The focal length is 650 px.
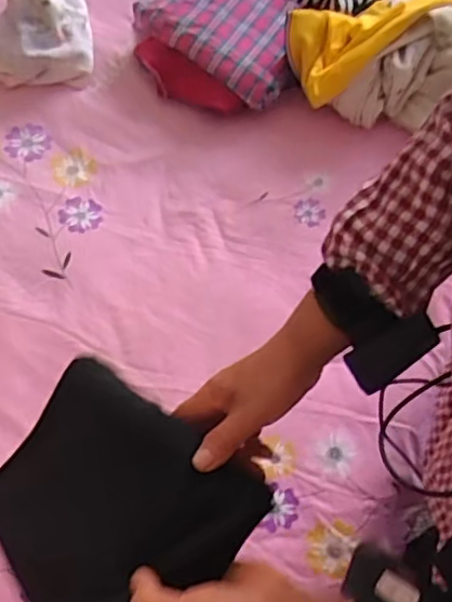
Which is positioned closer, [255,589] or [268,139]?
[255,589]

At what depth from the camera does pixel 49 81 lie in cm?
101.3

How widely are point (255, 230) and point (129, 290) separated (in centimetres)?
19.8

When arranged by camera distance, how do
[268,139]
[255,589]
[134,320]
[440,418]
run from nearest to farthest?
[255,589]
[440,418]
[134,320]
[268,139]

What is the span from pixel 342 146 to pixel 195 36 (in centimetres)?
26.9

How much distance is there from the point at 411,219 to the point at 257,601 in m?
0.274

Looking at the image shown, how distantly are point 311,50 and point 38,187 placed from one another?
1.439 feet

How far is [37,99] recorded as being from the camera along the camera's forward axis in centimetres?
102.5

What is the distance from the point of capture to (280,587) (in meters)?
0.425

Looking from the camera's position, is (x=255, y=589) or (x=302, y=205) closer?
(x=255, y=589)

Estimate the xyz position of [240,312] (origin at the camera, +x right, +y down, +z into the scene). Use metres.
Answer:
(0.020, 0.016, 0.885)

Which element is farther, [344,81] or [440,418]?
[344,81]

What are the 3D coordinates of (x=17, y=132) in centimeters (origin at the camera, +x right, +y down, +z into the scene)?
(-31.2, -25.3, 98.7)

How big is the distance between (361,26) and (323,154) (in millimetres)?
183

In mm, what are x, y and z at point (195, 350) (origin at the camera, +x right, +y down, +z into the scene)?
(-41, 66, 864)

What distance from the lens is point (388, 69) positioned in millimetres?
918

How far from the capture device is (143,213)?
937 mm

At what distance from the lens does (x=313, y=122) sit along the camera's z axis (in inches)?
37.94

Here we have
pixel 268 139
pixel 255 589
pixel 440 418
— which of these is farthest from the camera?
pixel 268 139

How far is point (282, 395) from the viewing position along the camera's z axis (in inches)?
18.63

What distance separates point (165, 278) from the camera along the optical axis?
899mm

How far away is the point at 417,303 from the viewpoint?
0.468 metres

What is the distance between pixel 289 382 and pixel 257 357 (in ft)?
0.100
